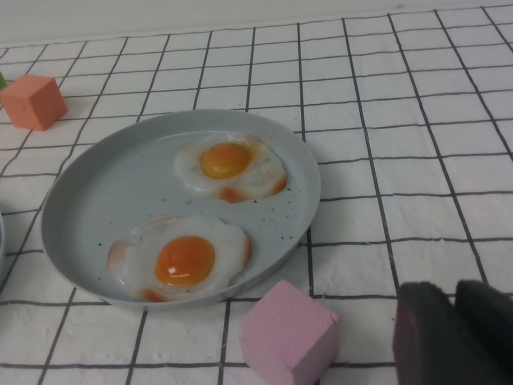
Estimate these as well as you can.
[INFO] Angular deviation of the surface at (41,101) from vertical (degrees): 1
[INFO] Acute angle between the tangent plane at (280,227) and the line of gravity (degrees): 89
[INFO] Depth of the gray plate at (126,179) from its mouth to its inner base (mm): 16
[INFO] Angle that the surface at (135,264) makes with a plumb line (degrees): 85
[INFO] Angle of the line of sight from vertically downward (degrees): 48
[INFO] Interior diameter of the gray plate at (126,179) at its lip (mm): 179
